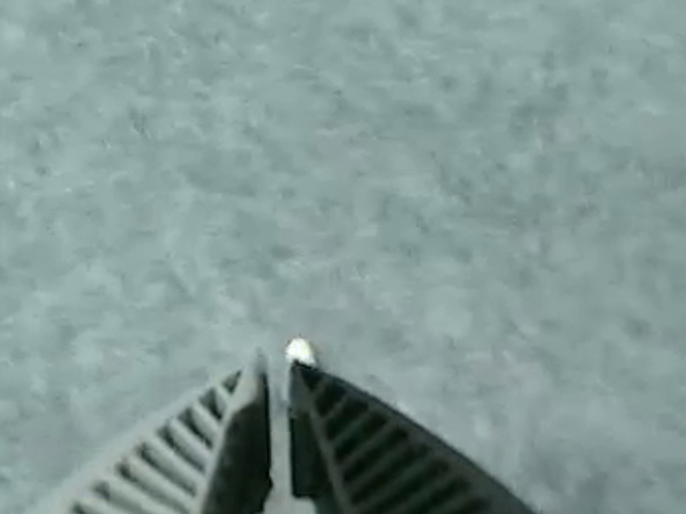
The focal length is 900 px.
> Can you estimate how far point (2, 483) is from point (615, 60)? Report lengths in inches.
7.8
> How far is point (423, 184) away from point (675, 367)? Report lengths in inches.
3.1
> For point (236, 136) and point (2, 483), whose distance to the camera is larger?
point (236, 136)
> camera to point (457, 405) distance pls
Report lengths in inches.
8.7
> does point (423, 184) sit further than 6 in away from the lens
Yep
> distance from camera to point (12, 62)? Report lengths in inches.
10.4
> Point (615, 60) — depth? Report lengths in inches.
10.1
